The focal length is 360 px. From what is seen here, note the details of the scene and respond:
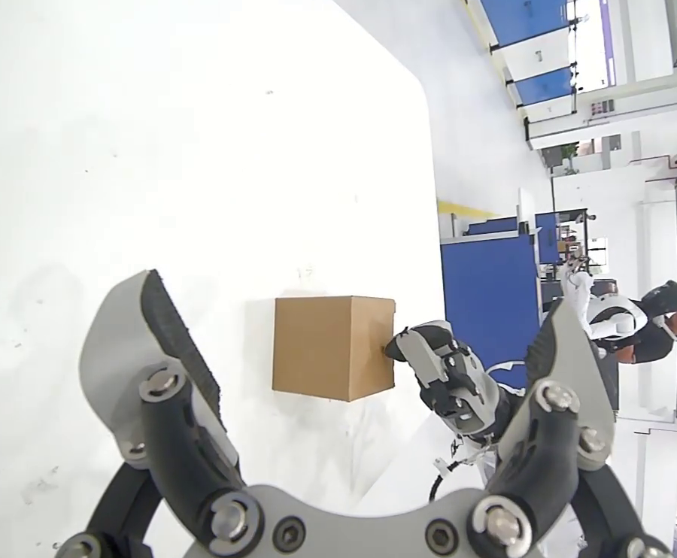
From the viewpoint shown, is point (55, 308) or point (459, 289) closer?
point (55, 308)

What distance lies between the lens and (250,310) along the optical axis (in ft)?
0.98

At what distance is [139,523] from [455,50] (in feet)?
13.65

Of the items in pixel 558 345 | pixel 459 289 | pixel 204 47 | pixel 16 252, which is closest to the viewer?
pixel 558 345

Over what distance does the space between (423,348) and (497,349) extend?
3.389 ft

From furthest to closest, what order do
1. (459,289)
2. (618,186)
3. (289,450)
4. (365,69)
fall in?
(618,186), (459,289), (365,69), (289,450)

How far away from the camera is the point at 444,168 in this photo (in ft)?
9.48

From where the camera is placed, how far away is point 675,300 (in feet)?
6.17

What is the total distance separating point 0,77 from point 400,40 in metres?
2.65

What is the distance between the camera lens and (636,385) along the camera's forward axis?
511.6 centimetres

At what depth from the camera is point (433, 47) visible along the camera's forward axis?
284.3 cm

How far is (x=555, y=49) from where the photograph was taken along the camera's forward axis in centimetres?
417.1

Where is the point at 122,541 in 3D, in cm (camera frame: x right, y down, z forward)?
(-4.5, 5.5, 7.3)

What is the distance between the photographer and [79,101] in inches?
7.94

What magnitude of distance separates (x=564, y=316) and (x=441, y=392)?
215mm

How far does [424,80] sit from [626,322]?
212.2 cm

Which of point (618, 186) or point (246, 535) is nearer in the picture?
point (246, 535)

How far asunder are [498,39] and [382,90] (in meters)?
4.96

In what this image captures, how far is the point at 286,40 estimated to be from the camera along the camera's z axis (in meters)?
0.35

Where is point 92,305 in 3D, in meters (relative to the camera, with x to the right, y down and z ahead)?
(-0.137, 0.015, 0.204)

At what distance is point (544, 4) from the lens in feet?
12.18

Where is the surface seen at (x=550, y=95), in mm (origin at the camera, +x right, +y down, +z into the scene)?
(3063, -2663, 4960)
